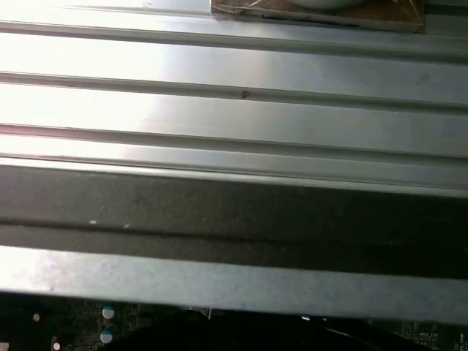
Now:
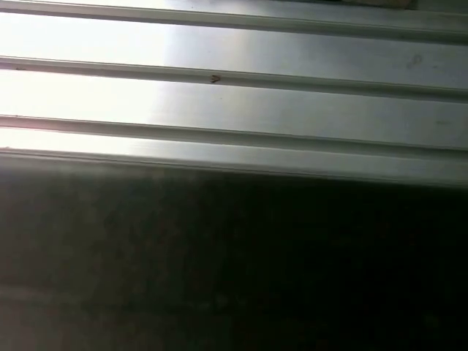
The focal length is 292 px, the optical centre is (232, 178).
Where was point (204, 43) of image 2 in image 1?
[234, 63]
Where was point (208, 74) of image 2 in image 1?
[237, 91]
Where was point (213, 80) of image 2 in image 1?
[242, 96]
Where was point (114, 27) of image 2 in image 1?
[153, 48]
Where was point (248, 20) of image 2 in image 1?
[273, 43]
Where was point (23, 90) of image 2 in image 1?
[70, 104]
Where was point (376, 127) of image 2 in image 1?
[389, 139]
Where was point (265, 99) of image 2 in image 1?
[289, 113]
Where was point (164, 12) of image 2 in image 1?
[197, 35]
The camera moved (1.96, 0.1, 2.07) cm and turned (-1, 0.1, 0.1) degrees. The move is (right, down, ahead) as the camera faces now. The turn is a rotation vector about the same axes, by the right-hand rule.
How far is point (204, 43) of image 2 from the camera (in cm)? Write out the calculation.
Same point in image 1: (234, 63)
Lens distortion: small
Without the rotation = (234, 63) rotated by (1, -0.1, -0.1) degrees = (233, 57)
Shift in x = 233 − 204 = 29 px
Pixels from centre = 233 − 232 = 1 px
Depth = (focal length × move right − pixels from centre × move ahead) ÷ shift = (292 × 1.96 − 1 × 2.07) ÷ 29 = (572.32 − 2.07) ÷ 29 = 570.25 ÷ 29 = 19.7 cm
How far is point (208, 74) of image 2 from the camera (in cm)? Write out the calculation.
Same point in image 1: (237, 91)
Lens distortion: small
Without the rotation = (237, 91) rotated by (1, -0.1, -0.1) degrees = (236, 85)
Shift in x = 236 − 208 = 28 px
Pixels from centre = 236 − 232 = 4 px
Depth = (focal length × move right − pixels from centre × move ahead) ÷ shift = (292 × 1.96 − 4 × 2.07) ÷ 28 = (572.32 − 8.28) ÷ 28 = 564.04 ÷ 28 = 20.1 cm
